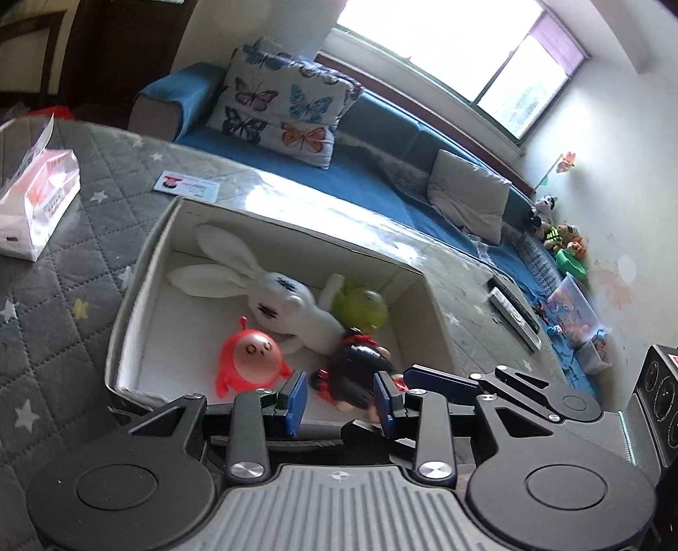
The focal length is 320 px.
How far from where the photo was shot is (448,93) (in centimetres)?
219.7

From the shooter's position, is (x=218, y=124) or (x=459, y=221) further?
(x=459, y=221)

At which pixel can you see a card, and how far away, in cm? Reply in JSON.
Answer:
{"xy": [188, 185], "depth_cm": 39.1}

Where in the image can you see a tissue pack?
(31,203)

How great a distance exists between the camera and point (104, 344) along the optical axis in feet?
0.678

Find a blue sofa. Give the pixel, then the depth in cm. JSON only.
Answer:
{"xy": [380, 169], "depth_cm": 175.3}

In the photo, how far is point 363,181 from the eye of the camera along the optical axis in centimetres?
158.4

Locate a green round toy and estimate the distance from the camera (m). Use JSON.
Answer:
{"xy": [361, 305], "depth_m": 0.320}

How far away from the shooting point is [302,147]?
4.571 ft

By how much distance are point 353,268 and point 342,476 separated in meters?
0.297

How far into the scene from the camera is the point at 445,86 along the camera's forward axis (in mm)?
2253

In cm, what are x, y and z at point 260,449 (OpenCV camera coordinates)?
(-1.9, 4.1, 6.7)

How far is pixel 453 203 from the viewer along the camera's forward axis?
185.9cm

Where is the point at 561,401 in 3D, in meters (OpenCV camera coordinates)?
(0.141, 0.077, 0.157)

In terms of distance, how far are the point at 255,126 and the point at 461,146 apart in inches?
55.92

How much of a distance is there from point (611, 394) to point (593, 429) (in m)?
2.063

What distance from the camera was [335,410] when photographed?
0.266m

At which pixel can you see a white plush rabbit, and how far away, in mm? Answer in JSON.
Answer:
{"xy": [279, 299], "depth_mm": 267}

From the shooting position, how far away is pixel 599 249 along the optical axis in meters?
1.709

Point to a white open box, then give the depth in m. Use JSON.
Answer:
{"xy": [184, 335], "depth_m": 0.246}

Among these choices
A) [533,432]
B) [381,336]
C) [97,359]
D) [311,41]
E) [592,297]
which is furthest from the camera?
[592,297]

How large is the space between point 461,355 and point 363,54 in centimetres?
232.5

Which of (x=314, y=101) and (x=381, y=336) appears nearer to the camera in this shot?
(x=381, y=336)
